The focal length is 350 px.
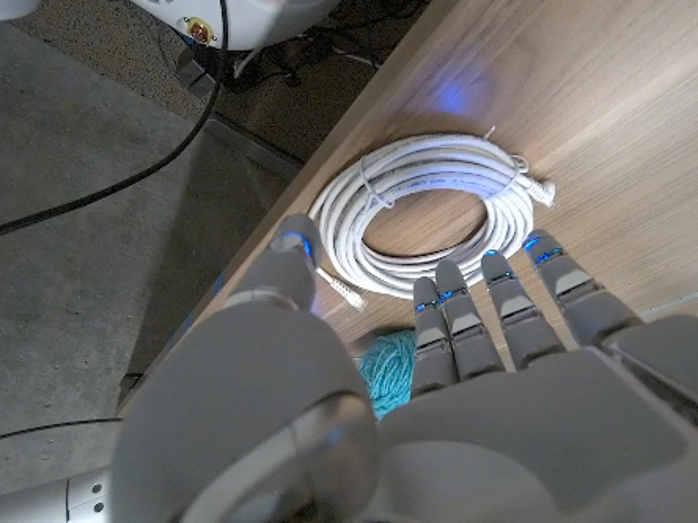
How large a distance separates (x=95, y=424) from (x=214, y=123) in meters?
0.840

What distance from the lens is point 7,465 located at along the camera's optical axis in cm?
68.0

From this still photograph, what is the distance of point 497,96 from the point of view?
186 mm

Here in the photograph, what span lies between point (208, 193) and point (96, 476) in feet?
2.820

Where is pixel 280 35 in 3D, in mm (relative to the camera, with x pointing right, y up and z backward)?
(-123, 391, -710)

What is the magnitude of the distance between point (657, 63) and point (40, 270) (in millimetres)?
1050

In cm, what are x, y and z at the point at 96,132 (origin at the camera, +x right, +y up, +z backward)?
(-65.4, 30.7, -103.3)

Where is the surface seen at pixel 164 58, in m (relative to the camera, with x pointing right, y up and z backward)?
(-0.508, 0.519, -1.091)

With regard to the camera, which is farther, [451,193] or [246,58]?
[246,58]

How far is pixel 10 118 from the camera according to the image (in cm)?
92.7

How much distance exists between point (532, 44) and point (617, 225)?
18.8 cm

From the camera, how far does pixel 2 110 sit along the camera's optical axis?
92.6 centimetres

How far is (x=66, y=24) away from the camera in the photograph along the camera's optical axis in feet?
3.397

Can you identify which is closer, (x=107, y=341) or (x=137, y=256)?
(x=107, y=341)

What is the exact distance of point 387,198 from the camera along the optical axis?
8.15 inches

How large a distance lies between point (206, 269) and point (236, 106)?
510 mm

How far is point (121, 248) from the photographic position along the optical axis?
3.094 feet

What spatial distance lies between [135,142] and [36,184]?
26.0 cm

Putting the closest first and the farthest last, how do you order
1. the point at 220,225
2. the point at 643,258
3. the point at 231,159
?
the point at 643,258 < the point at 220,225 < the point at 231,159

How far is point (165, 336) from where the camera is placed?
909 mm

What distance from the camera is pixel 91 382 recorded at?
0.795 metres

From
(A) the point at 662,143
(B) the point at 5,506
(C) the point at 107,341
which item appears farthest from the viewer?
(C) the point at 107,341
